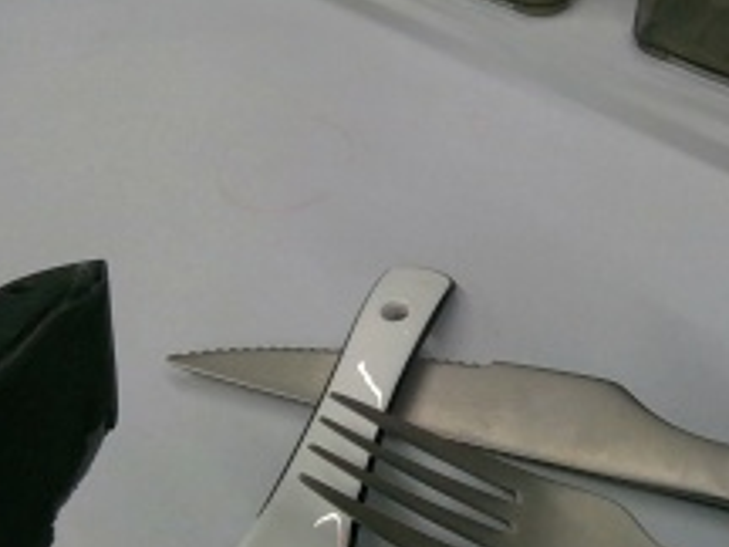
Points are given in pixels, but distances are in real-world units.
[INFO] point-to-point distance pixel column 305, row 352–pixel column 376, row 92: 9.3 centimetres.
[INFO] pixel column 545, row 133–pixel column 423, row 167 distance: 3.5 centimetres.
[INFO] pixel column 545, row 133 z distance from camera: 20.0 centimetres.
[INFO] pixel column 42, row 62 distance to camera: 26.3 centimetres.
